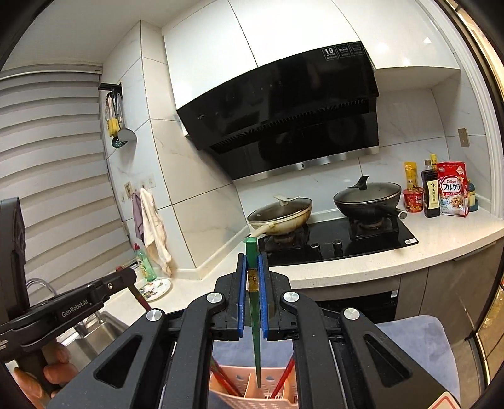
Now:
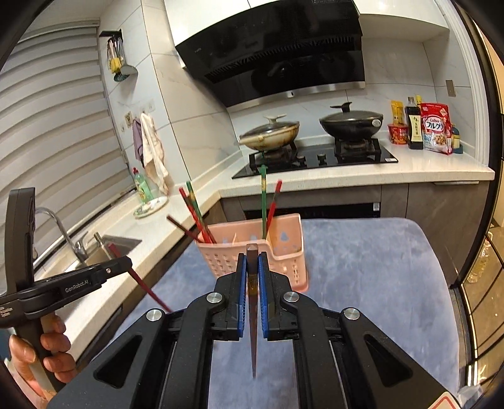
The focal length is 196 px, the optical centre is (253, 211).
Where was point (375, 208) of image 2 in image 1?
[393, 295]
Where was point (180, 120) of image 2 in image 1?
[183, 200]
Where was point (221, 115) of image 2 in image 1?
[227, 189]
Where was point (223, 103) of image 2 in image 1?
[229, 176]
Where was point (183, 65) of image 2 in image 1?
[186, 133]
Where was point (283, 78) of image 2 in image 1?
[292, 145]
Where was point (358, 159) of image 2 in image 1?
[375, 240]
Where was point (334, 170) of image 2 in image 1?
[352, 263]
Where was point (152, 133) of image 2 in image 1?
[153, 212]
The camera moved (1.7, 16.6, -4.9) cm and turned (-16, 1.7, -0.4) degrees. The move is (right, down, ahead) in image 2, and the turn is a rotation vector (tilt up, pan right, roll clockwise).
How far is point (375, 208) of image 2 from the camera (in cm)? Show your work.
Match in image 1: (393, 295)
Lens distortion: too large to triangulate
Depth ≈ 66.2 cm
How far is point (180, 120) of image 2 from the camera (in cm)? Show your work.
Match in image 1: (183, 200)
Lens distortion: too large to triangulate
Depth ≈ 83.6 cm
